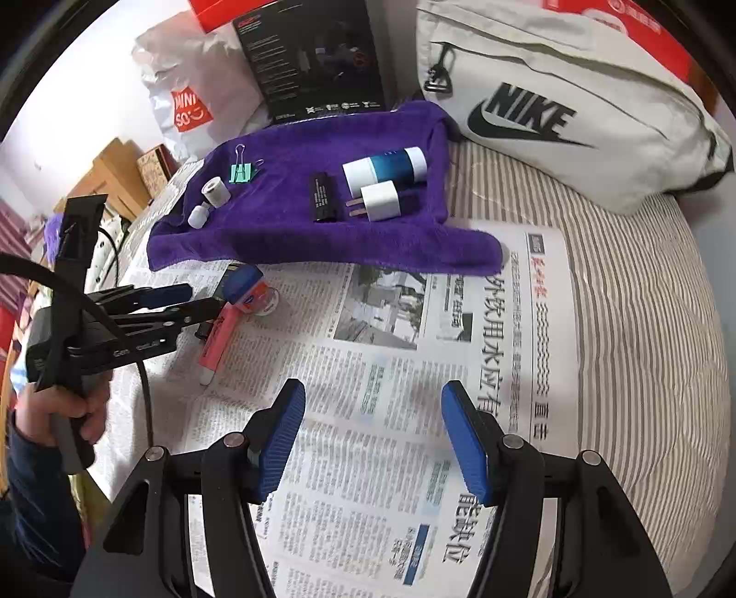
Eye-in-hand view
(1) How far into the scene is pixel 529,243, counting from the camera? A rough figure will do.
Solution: 20 centimeters
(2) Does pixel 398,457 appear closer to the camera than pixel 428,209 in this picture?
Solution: yes
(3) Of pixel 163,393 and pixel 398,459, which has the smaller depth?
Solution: pixel 398,459
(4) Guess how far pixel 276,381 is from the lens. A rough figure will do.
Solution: 19 centimeters
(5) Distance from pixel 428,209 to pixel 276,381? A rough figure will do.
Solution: 17 centimeters
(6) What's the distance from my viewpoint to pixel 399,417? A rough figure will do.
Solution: 17 centimeters
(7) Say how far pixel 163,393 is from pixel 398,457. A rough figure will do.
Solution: 21 centimeters
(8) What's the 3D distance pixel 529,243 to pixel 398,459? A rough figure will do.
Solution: 19 centimeters
